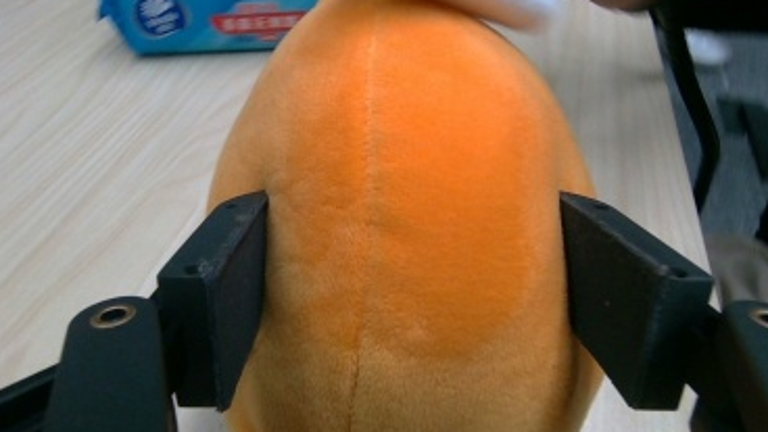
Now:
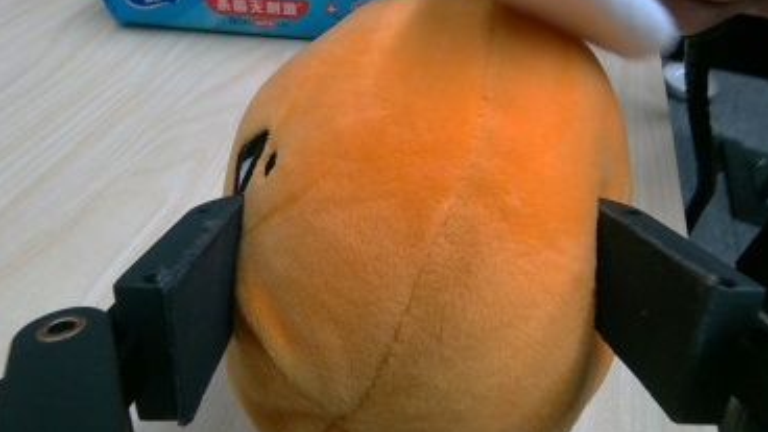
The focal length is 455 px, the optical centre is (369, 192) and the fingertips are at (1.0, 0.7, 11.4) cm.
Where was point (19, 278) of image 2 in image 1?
[76, 286]
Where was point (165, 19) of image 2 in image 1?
[178, 46]
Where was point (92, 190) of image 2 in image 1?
[131, 204]
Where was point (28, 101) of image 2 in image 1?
[65, 133]
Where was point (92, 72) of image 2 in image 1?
[118, 101]
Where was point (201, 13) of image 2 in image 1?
[210, 36]
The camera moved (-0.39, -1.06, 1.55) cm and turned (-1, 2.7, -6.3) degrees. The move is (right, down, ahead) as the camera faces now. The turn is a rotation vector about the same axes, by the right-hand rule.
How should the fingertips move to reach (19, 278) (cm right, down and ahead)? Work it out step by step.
In image 1: (76, 286)
Lens distortion: small
Corrected for the turn = (76, 286) rotated by (1, -2.7, 6.3) degrees = (37, 246)
Shift in y = 246 - 278 = -32 px
Pixels from centre = 246 - 192 = 54 px
Depth = (focal length * move down - pixels from centre * move ahead) / shift = (455 * (-1.06) - 54 * 1.55) / (-32) = (-482.3 - 83.7) / (-32) = -566 / (-32) = 17.7 cm
Right of the camera ≈ -13.8 cm
Down from the camera ≈ 3.4 cm
Offset = (right, down, depth) - fingertips = (-13.8, 3.4, 17.7) - (1.0, 0.7, 11.4) = (-14.8, 2.7, 6.3) cm
Would the fingertips close on that exact spot? no
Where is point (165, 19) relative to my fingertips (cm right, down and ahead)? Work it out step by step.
In image 1: (178, 46)
Lens distortion: small
Corrected for the turn = (178, 46) rotated by (1, -2.7, 6.3) degrees = (169, 12)
Shift in y = 12 - 19 = -7 px, too small to triangulate
Depth by eye ≈ 27.6 cm
Right of the camera ≈ -12.5 cm
Down from the camera ≈ -10.6 cm
Offset = (right, down, depth) - fingertips = (-12.5, -10.6, 27.6) - (1.0, 0.7, 11.4) = (-13.5, -11.3, 16.2) cm
Would the fingertips close on that exact spot? no
